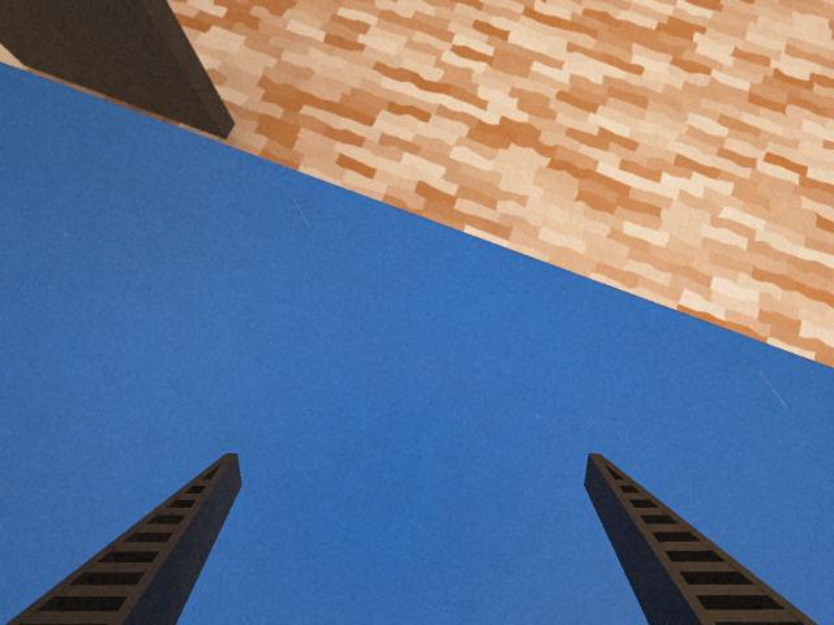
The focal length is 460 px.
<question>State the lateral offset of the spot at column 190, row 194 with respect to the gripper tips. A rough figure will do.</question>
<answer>Left 121 mm.</answer>
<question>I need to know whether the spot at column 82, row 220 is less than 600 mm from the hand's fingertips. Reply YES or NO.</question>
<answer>YES.</answer>
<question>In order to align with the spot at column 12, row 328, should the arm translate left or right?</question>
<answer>Left.</answer>
